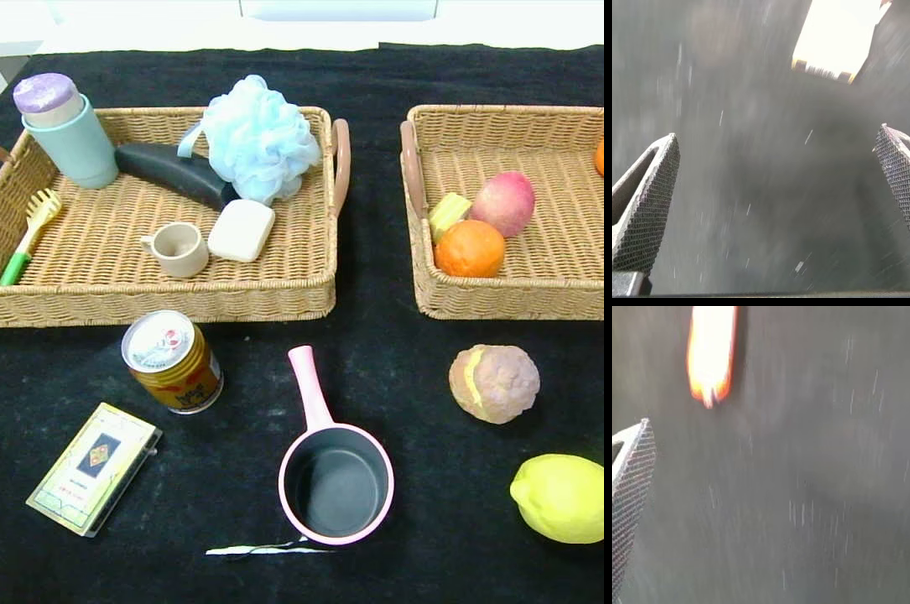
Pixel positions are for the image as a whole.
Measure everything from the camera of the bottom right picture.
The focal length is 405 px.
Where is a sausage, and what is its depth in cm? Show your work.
Pixel: (714, 316)
Edges: (691, 315), (738, 320)
Span in pixels = sqrt((738 - 691)**2 + (320 - 315)**2) = 47 px
Physical span ~ 3.4 cm
Distance from the camera = focal length * physical span / span in pixels = 405 * 3.4 / 47 = 29.3 cm
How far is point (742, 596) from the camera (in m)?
0.215
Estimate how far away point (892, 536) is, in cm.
23.0
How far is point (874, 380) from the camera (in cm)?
27.8
